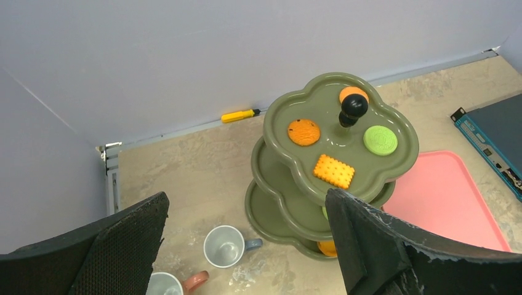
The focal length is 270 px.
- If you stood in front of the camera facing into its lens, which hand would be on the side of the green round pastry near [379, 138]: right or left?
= left
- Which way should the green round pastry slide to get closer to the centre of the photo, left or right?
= left
